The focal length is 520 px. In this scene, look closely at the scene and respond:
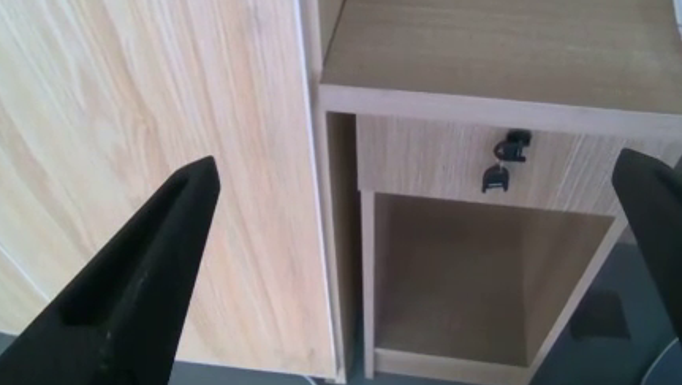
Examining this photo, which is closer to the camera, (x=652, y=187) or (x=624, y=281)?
(x=652, y=187)

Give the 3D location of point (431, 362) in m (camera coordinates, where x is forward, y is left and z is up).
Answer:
(0.926, -0.166, -0.310)

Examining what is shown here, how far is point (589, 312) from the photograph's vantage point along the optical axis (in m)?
1.057

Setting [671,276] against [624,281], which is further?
[624,281]

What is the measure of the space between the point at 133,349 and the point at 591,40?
501 millimetres

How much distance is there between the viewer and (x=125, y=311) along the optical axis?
86 millimetres

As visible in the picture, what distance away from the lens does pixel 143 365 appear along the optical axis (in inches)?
3.59

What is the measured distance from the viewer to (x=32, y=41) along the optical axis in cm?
45.4

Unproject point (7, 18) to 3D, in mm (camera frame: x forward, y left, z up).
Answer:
(439, 277, 145)

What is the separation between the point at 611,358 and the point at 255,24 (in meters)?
0.974

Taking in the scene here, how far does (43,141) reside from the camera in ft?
1.808

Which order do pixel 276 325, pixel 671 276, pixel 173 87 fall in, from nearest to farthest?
pixel 671 276 → pixel 173 87 → pixel 276 325

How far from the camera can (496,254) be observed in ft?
3.331

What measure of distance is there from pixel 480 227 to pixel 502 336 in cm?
23.4

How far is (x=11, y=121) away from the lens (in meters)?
0.535

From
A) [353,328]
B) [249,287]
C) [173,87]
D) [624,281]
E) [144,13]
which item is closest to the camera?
[144,13]

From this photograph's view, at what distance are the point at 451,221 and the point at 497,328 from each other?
0.242 m

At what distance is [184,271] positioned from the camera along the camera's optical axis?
110 mm

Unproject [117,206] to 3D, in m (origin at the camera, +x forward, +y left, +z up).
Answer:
(0.623, 0.264, -0.018)

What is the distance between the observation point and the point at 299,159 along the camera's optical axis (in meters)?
0.515

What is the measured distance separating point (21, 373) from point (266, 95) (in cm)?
40.1

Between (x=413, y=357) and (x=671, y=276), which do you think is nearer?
(x=671, y=276)

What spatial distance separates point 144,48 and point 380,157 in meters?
0.234
